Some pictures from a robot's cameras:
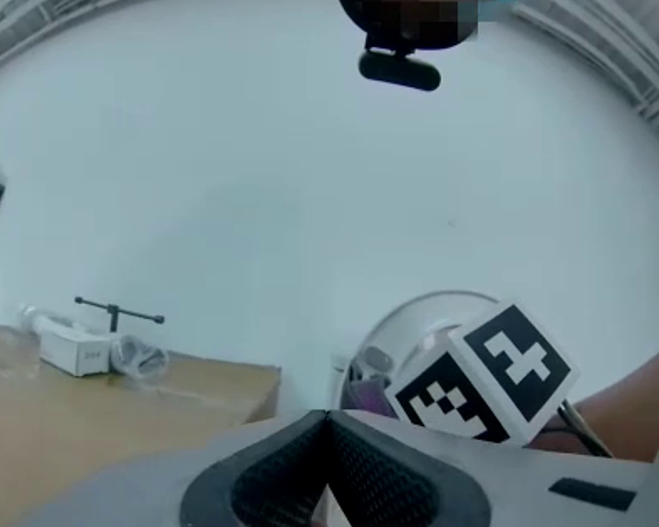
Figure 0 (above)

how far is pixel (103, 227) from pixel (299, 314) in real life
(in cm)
About 59.2 cm.
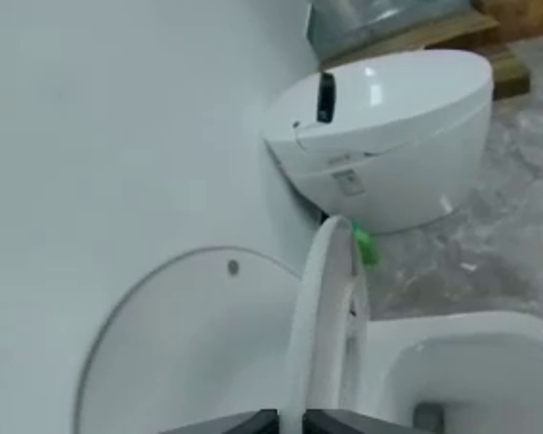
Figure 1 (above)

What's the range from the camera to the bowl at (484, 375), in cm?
About 39.3 cm.
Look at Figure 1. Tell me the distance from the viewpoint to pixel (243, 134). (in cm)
About 82.3 cm.
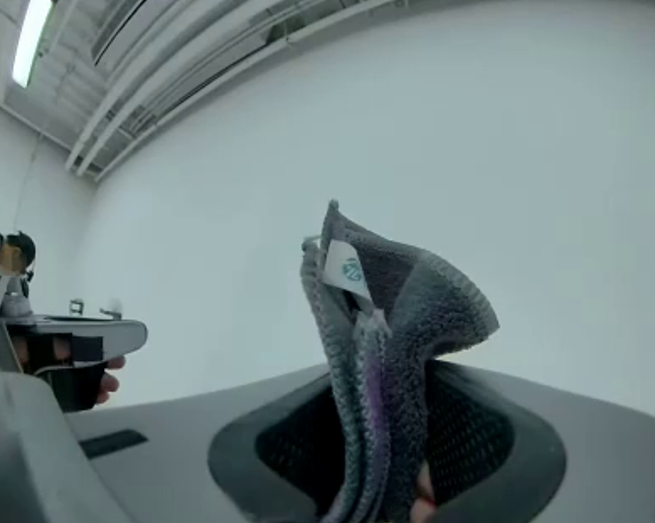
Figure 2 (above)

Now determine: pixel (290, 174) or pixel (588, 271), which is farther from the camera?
Pixel (290, 174).
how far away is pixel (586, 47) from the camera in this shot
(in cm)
About 39.6 cm.
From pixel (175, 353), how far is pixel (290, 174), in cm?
About 79.9 cm.
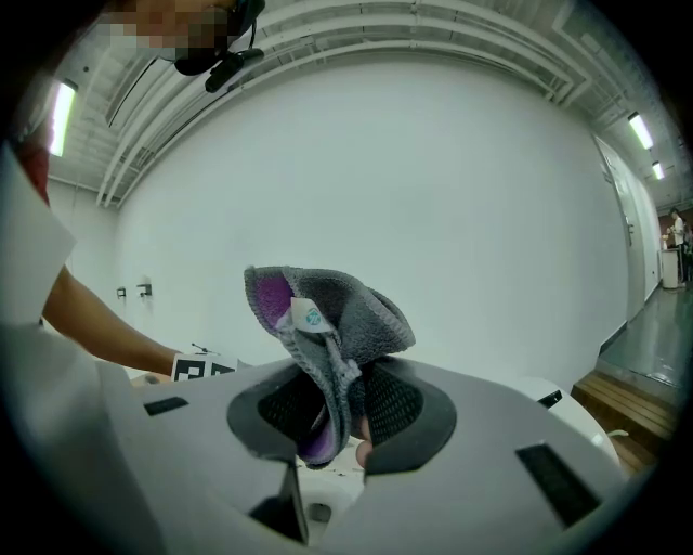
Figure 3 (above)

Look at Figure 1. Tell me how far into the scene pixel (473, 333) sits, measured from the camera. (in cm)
About 38.3 cm.
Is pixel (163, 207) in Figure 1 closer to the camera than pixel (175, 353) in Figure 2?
Yes.
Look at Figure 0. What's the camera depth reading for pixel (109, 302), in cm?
About 50.4 cm.
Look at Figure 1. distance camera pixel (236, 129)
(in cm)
About 79.9 cm.
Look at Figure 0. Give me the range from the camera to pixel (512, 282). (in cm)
About 59.7 cm.
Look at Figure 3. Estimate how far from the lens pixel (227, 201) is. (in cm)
About 72.0 cm.
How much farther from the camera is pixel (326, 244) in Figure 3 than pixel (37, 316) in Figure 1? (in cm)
32.5 cm.
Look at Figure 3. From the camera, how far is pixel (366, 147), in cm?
About 62.5 cm.
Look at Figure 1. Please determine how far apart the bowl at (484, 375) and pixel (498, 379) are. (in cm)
About 2.6 cm.
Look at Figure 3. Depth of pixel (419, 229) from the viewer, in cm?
About 58.0 cm.
